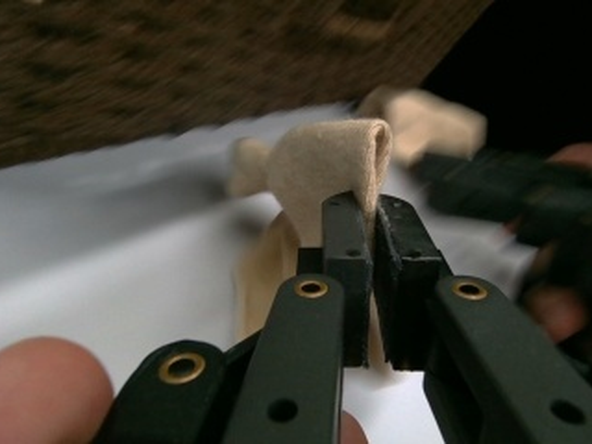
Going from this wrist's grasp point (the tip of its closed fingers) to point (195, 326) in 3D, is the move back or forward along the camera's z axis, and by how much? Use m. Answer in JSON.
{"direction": "forward", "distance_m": 0.021}

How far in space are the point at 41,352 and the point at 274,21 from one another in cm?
16.0

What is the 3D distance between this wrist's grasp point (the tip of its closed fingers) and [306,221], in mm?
32

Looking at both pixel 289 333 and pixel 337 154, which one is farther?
pixel 337 154

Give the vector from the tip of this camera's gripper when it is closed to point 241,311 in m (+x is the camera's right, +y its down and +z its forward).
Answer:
(-0.036, 0.029, 0.032)

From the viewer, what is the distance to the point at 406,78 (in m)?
0.344

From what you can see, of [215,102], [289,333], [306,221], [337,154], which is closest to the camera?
[289,333]

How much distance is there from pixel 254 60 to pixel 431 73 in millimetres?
277

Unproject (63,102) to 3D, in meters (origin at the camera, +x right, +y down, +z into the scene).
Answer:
(-0.073, -0.038, 0.132)

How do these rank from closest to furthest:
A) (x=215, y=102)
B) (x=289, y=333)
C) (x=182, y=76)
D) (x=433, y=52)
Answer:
(x=289, y=333) → (x=182, y=76) → (x=215, y=102) → (x=433, y=52)

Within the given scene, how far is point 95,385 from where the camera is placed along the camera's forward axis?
0.051m

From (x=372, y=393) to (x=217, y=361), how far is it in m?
0.107

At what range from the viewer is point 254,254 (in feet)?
0.530

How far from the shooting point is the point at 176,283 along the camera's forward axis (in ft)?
0.454

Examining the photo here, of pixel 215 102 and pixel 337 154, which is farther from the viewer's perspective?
pixel 215 102

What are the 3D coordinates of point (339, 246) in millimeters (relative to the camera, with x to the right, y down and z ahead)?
(9, 5, 82)

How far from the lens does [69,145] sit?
0.146 metres

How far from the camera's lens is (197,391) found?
0.182ft

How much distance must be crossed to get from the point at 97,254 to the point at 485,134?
1.250 feet

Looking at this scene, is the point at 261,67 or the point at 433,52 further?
the point at 433,52

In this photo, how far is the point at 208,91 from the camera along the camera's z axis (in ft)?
0.586

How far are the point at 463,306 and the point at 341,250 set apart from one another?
0.025 meters

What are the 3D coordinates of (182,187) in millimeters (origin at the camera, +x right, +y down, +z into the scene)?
(-46, -14, 167)

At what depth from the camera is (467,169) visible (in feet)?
0.594

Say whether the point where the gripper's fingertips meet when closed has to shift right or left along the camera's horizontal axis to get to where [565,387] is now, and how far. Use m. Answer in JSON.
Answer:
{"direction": "right", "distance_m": 0.017}

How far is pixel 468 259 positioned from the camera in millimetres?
248
